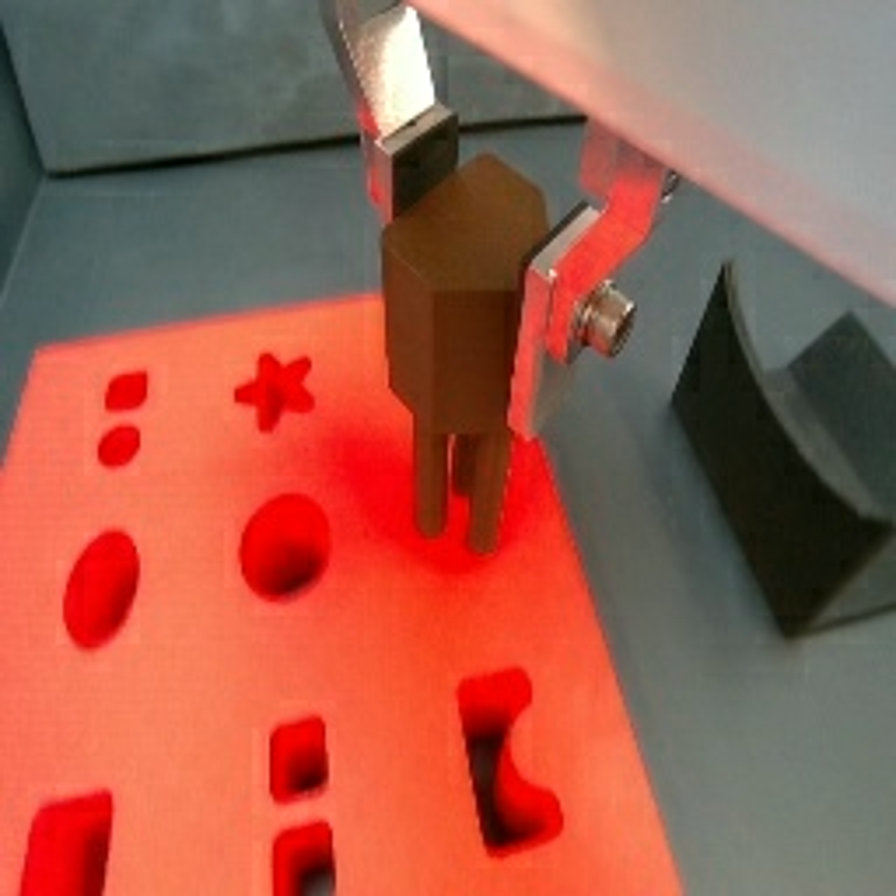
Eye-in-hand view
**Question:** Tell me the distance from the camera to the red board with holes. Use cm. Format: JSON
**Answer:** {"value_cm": 19.3}

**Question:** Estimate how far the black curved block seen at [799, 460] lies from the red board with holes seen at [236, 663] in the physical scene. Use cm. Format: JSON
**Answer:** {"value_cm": 23.8}

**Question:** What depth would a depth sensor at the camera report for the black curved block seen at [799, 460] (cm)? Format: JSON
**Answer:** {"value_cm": 23.5}

